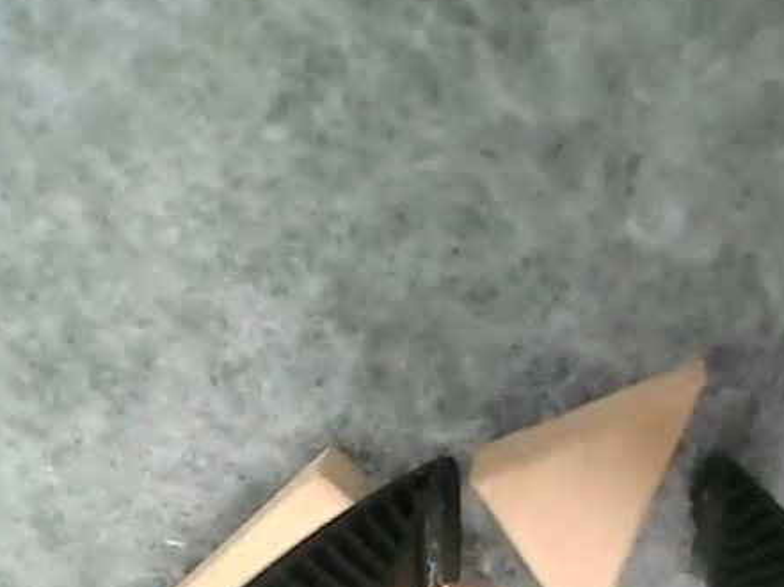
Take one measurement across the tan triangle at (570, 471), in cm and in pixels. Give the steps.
Actual size: about 2.4 cm
Opposite edges: (496, 440), (649, 506)
Size in pixels = sqrt((649 - 496)^2 + (506 - 440)^2) = 167 px
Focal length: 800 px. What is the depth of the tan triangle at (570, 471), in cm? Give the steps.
Distance from the camera = focal length * actual size / size in pixels = 800 * 2.4 / 167 = 11.5 cm
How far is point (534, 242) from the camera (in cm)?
10.8
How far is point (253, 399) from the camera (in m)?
0.122
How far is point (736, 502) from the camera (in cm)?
11.1
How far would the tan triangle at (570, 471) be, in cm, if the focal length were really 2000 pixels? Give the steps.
Distance from the camera = focal length * actual size / size in pixels = 2000 * 2.4 / 167 = 28.7 cm
